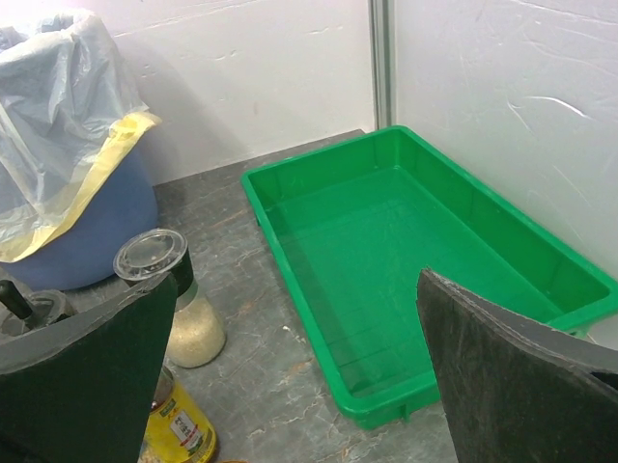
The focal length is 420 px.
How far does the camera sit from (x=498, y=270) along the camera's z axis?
1.453 feet

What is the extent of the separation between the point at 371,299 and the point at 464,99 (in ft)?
0.884

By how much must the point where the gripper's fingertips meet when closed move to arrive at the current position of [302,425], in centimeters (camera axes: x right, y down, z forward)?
(0.0, 14.5, 19.9)

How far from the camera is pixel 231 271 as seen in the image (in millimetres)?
508

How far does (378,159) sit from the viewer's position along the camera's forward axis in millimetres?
614

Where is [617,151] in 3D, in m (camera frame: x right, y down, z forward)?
(0.243, -0.063, 0.332)

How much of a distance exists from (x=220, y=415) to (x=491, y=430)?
1.046ft

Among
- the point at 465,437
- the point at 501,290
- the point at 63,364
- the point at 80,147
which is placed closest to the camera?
the point at 63,364

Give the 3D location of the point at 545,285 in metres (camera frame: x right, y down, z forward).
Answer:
(0.227, 0.051, 0.404)

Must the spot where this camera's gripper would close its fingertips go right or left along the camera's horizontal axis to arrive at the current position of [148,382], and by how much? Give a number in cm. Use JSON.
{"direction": "left", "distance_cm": 4.3}

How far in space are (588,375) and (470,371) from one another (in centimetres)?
4.4

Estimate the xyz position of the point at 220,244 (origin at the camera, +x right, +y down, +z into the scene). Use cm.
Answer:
(-11.7, 1.7, 55.1)

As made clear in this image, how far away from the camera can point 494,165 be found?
48.5 cm

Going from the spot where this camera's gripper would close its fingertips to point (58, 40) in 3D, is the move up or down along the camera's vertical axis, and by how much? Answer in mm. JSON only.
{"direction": "up", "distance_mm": 188}

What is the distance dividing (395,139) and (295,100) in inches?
7.55

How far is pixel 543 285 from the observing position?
406 mm

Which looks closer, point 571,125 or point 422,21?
point 571,125

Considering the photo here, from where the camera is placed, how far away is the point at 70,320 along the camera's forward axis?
96mm

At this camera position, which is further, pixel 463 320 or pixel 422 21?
pixel 422 21

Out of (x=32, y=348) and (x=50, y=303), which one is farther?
(x=50, y=303)

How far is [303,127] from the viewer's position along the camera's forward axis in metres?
0.727

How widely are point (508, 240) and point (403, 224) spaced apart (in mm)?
127

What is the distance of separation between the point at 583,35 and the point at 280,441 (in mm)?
406

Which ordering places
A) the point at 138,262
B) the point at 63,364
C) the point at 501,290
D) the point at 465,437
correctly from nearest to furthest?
the point at 63,364
the point at 465,437
the point at 138,262
the point at 501,290

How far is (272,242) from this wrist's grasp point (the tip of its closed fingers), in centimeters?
29.4

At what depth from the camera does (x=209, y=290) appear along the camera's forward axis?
0.488 meters

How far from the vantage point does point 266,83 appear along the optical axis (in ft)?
2.183
